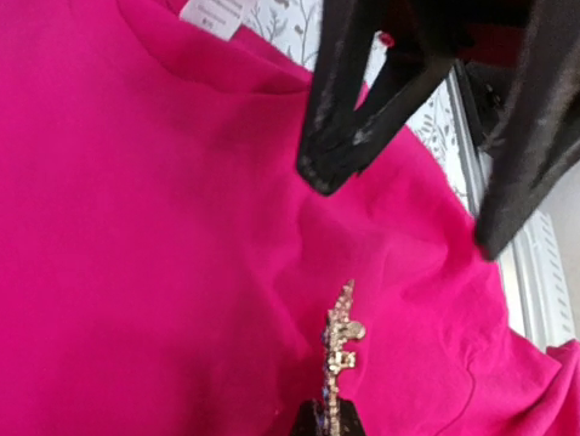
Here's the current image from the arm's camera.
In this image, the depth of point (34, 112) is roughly 0.106 metres.
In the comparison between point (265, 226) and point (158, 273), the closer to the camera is point (158, 273).
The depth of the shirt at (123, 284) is 0.102 metres.
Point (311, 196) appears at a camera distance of 0.150 metres.
